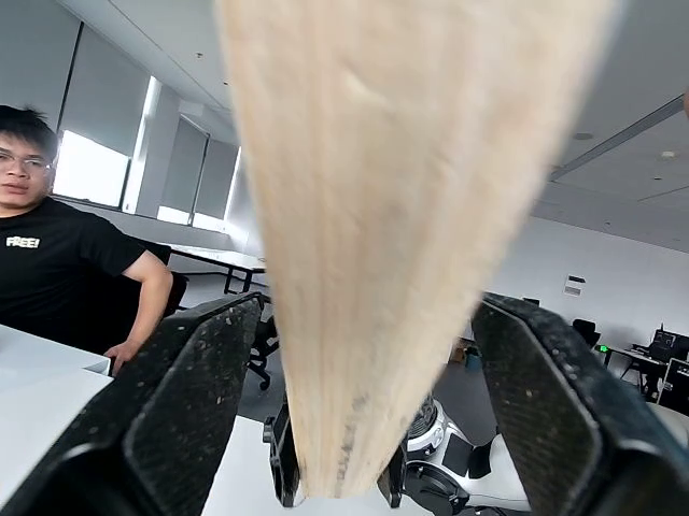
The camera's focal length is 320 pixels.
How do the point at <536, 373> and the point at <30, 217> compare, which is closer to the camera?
That's the point at <536, 373>.
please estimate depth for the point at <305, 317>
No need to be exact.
That's 6 cm.
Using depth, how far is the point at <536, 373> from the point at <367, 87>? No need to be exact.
approx 6 cm
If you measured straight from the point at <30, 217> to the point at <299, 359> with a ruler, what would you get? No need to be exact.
I get 126 cm.
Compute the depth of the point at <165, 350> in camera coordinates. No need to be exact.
The camera is 6 cm from the point at <165, 350>.
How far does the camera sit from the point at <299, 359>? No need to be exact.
That's 7 cm.
